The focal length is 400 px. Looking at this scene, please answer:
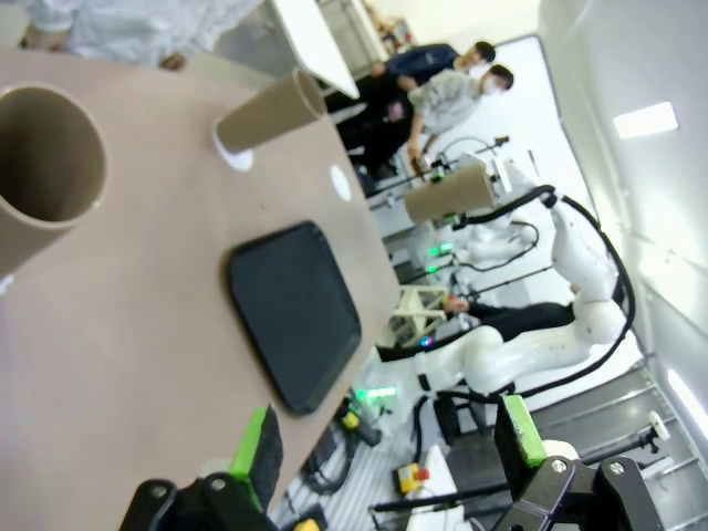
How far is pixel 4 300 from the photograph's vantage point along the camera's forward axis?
0.233 m

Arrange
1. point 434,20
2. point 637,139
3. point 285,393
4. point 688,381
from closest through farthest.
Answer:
point 285,393, point 637,139, point 688,381, point 434,20

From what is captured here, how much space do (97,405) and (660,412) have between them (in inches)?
168.15

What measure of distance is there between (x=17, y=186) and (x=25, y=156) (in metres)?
0.032

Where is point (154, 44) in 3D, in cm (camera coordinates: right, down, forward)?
(-37.7, -42.9, 61.5)

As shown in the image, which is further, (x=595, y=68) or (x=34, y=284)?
(x=595, y=68)

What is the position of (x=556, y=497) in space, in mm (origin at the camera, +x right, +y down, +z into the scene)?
(46, 51, 74)

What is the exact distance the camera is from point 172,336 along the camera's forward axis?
397 mm

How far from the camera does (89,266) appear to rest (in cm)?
32.4

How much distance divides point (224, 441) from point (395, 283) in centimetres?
85.0

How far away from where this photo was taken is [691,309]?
7.627 feet

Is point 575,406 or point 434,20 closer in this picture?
point 575,406

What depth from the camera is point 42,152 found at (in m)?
0.194

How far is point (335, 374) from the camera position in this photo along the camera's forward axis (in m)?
0.673

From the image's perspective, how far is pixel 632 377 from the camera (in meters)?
3.360

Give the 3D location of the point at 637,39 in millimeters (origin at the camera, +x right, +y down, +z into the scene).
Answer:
(1779, -1458, 1773)

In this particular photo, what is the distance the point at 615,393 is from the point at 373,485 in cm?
360.3

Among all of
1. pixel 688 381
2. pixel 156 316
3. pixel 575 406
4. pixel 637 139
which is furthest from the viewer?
pixel 575 406

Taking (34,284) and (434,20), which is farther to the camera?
(434,20)

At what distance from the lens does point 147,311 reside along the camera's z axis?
37.7 cm

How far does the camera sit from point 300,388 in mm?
578

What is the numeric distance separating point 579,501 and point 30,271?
38.1 cm

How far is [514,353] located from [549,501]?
3.247ft
